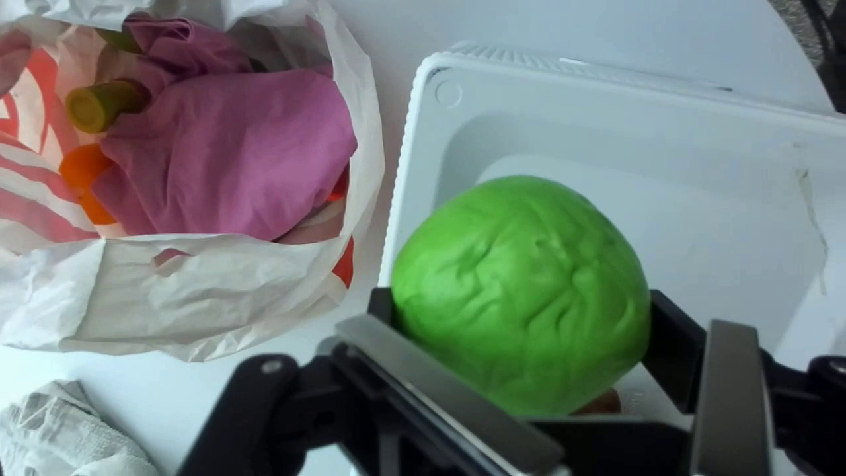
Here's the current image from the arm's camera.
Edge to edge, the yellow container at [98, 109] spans 0.04 meters.
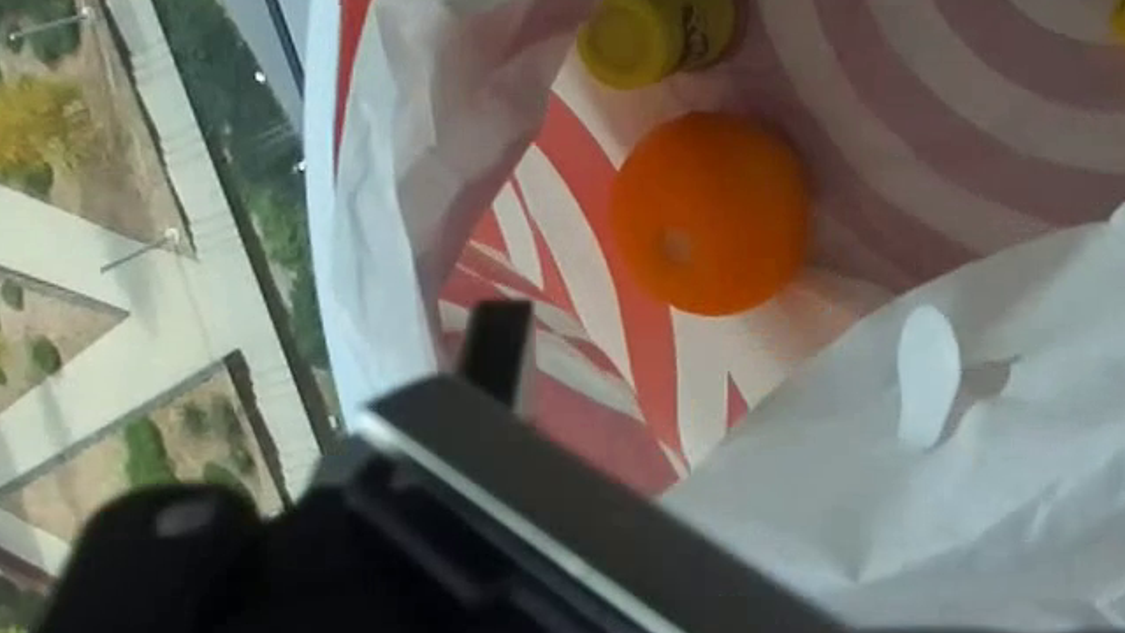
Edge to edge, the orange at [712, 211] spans 0.08 meters.
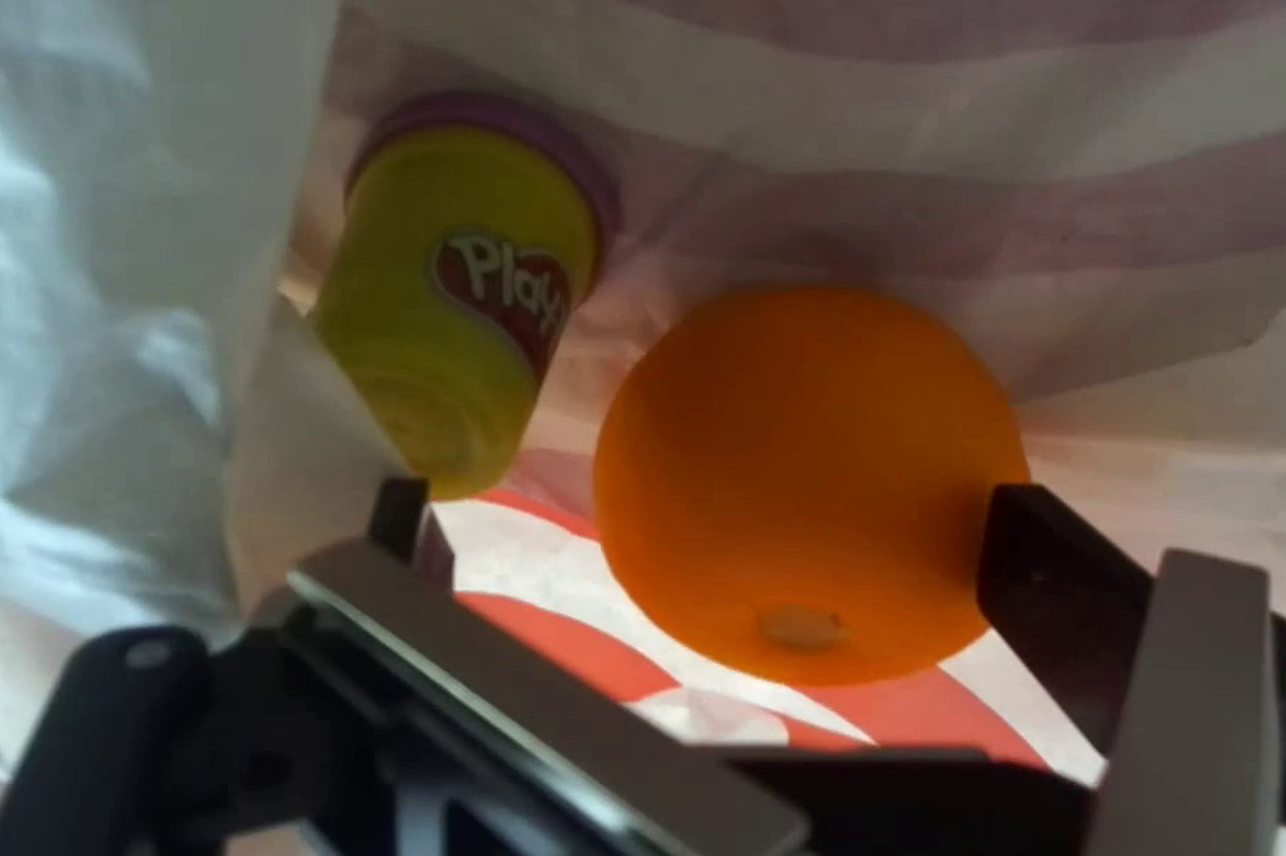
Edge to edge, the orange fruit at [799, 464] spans 0.06 meters.
